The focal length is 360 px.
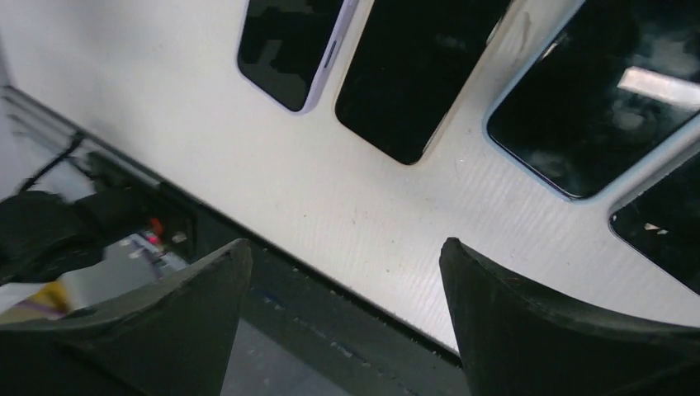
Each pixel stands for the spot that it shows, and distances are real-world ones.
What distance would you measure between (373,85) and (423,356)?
22.7 centimetres

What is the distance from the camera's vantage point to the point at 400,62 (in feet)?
0.684

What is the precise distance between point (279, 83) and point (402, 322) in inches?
8.65

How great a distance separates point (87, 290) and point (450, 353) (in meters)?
0.761

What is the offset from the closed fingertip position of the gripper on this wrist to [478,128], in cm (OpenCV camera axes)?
(7.7, -6.1, 6.1)

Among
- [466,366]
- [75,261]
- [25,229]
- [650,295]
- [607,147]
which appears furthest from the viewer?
[75,261]

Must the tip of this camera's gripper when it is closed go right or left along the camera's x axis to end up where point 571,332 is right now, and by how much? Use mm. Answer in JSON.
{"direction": "right", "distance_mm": 41}

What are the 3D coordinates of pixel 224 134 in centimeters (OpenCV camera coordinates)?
(-11.4, -6.1, 32.5)

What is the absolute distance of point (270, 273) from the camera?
37.8 cm

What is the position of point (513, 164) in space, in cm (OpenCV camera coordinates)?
(9.6, -2.1, 20.7)

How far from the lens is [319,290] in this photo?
0.345 m

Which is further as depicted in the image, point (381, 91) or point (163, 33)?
point (163, 33)

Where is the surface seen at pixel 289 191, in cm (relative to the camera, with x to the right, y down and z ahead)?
(-5.3, -0.8, 31.3)

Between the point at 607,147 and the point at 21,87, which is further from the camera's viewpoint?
the point at 21,87

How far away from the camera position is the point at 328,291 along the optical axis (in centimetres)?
33.8

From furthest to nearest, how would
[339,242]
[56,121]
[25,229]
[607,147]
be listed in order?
[56,121] → [25,229] → [339,242] → [607,147]

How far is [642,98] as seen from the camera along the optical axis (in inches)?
6.29

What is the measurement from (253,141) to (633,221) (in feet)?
0.893

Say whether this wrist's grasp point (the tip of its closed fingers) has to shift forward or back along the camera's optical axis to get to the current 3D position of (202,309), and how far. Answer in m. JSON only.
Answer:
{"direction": "back", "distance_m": 0.048}

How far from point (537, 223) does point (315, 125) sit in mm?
166

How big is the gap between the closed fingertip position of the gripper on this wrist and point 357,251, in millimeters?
152

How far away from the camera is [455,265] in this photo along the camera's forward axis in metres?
0.129

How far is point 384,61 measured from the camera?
0.701ft

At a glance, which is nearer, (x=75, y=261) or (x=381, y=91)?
(x=381, y=91)

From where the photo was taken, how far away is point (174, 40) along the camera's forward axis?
31.0cm

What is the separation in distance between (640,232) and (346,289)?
22.0cm

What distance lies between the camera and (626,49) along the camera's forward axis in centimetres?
15.5
